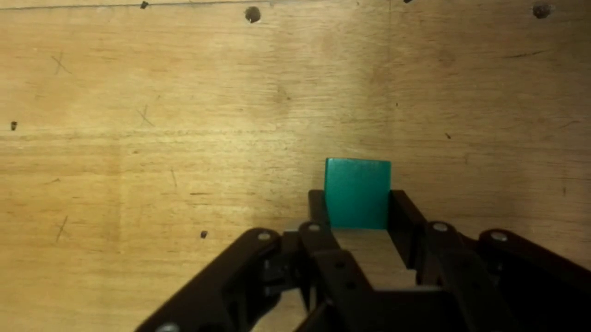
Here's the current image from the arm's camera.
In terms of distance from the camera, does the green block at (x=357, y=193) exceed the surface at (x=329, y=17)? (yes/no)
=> no
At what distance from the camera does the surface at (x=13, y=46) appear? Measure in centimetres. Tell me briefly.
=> The z-distance from the camera to the surface at (x=13, y=46) is 22.0 cm.
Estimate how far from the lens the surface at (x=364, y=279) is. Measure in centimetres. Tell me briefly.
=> Seen from the camera, the surface at (x=364, y=279) lies at a depth of 9.2 cm.
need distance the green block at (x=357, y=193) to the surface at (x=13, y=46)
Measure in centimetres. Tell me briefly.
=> The distance from the green block at (x=357, y=193) to the surface at (x=13, y=46) is 23.8 cm.
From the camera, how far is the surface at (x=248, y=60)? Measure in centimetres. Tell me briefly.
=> The surface at (x=248, y=60) lies at roughly 20.1 cm from the camera.
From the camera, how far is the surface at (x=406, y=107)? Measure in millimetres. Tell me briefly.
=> The range from the camera to the surface at (x=406, y=107) is 190 mm.
